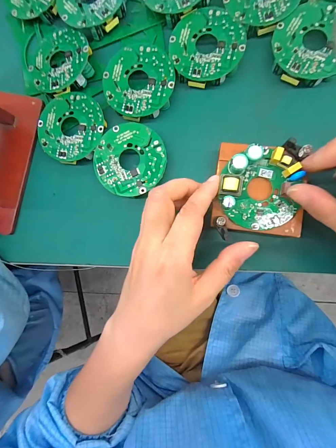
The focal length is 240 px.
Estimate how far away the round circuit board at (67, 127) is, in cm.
22.5
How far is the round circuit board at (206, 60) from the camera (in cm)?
21.1
